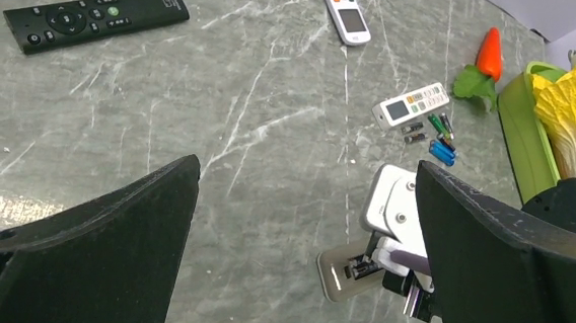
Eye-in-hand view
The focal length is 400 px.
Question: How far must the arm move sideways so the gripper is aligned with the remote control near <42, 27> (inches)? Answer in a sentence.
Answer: Lining my fingers up with the remote control near <42, 27> takes a sideways move of 9.2 inches to the left.

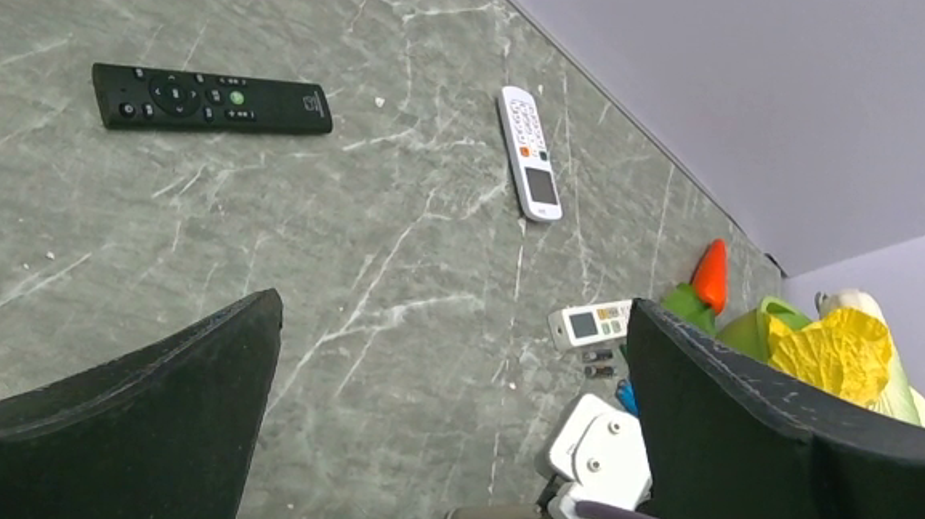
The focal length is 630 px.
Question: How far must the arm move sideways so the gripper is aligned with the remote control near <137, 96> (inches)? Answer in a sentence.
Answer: Lining my fingers up with the remote control near <137, 96> takes a sideways move of 7.7 inches to the left.

